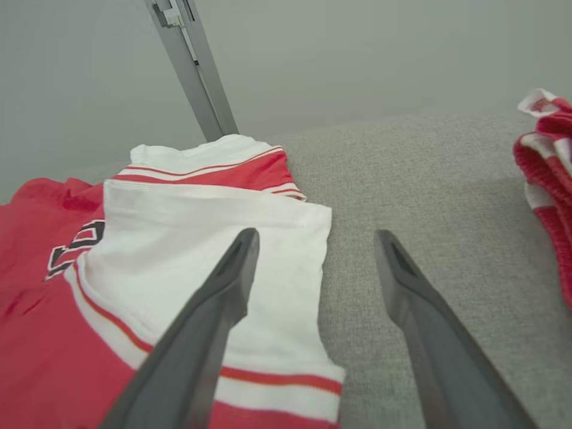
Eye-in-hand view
Measure the grey metal post located at (193, 65) to the spot at (400, 34), straight line. Tell me briefly. Answer: That's roughly 37.8 centimeters.
Judging by depth only, is the spot at (295, 329) nearer to the viewer than the grey metal post located at (193, 65)? Return a boolean. Answer: True
Work out how far the spot at (347, 173) is from the spot at (364, 136). Tell me briefly. Answer: 7.3 centimeters
What depth would a depth sensor at the camera report for the spot at (525, 34)? Tell me briefly. Answer: The camera is 46.6 centimeters from the spot at (525, 34).
From the camera, how far is the spot at (347, 173)? Tell me briefly. Answer: About 22.9 centimeters.
Quick one: the spot at (364, 136) or the spot at (400, 34), which is farther out from the camera? Tell me briefly. Answer: The spot at (400, 34) is the farther one.
